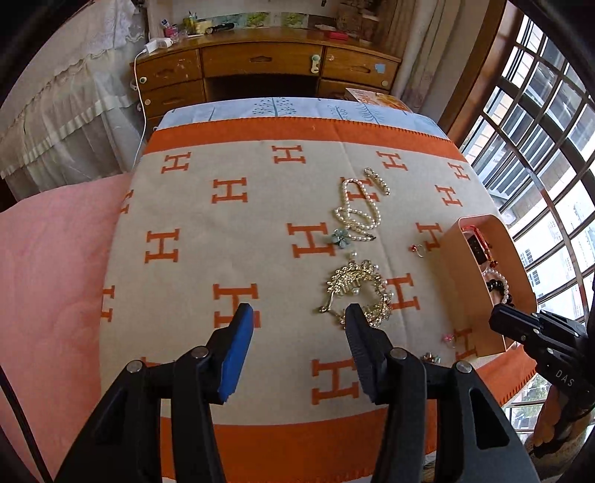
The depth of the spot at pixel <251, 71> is 28.3 inches.
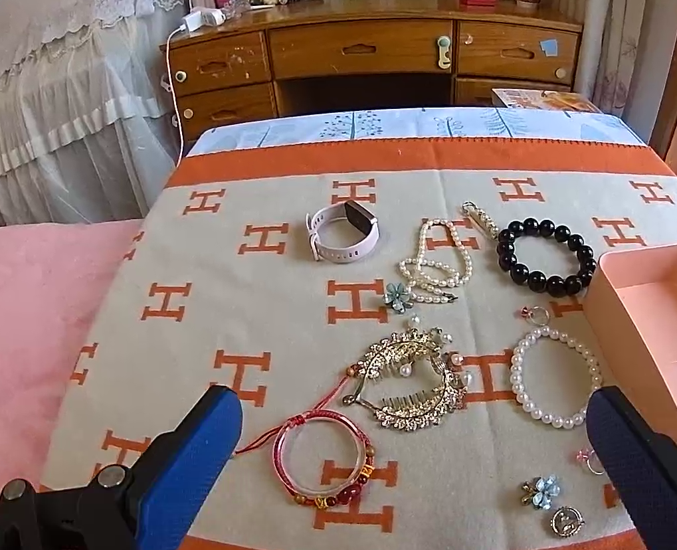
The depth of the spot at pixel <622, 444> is 2.9 inches.
